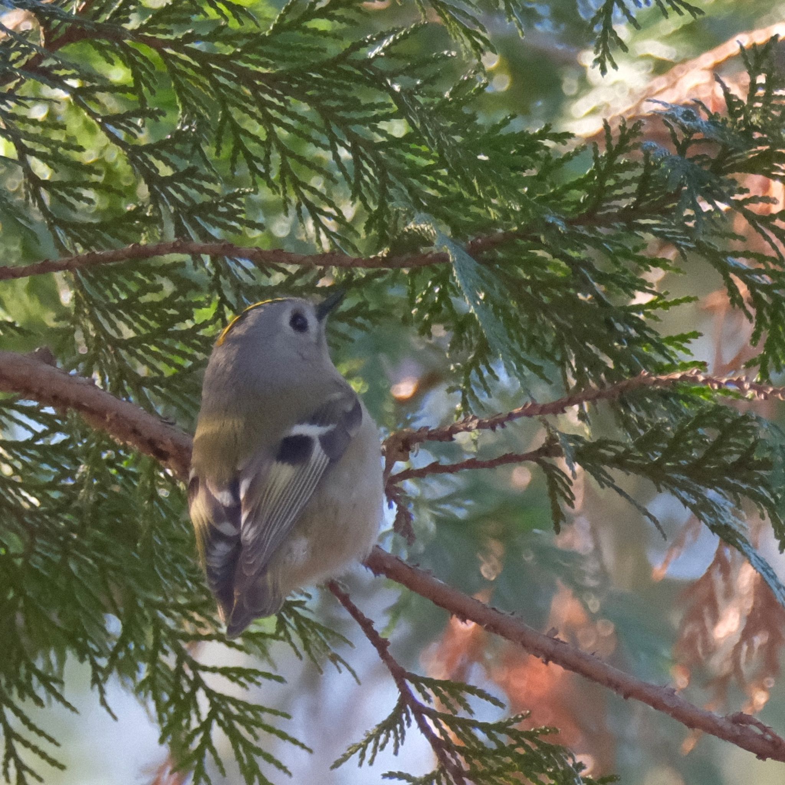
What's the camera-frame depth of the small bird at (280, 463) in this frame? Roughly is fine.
Approx. 12 inches

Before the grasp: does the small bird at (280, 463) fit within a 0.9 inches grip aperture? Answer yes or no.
No

